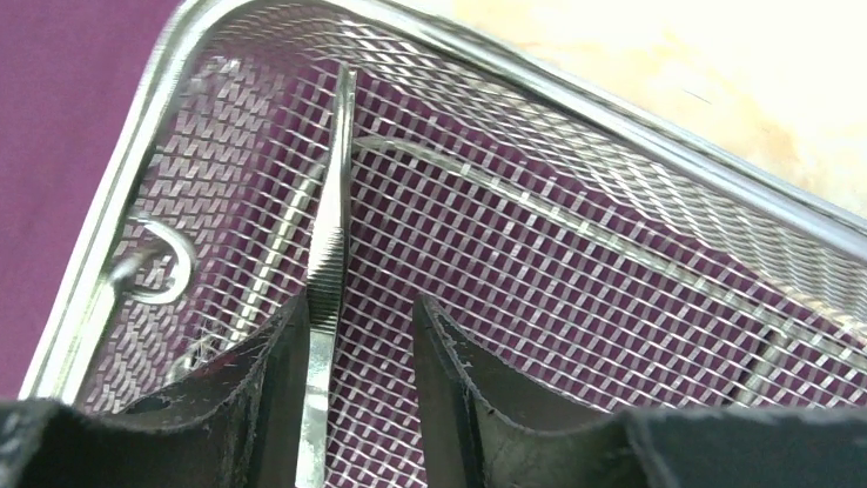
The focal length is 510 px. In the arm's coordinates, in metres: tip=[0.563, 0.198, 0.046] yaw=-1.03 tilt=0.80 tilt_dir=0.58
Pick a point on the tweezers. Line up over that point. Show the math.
Tweezers: pixel (331, 227)
Spot straight below the gripper: (364, 295)
Gap right in the picture ≈ -0.010 m
Gap up in the picture ≈ 0.022 m
Picture right, in the arm's axes = (cos(yaw), sin(yaw)) = (cos(-1.03), sin(-1.03)) = (0.515, -0.857)
Picture up, in the arm's axes = (-sin(yaw), cos(yaw)) = (0.857, 0.515)
Move = gap right · picture right + gap up · picture up = -0.010 · (0.515, -0.857) + 0.022 · (0.857, 0.515) = (0.014, 0.020) m
Goal = tip + move = (0.563, 0.198) + (0.014, 0.020) = (0.577, 0.218) m
Distance to move = √(0.014² + 0.020²) = 0.024 m
Lined up before moving (within 0.02 m)? 0.024 ≥ 0.02, so no
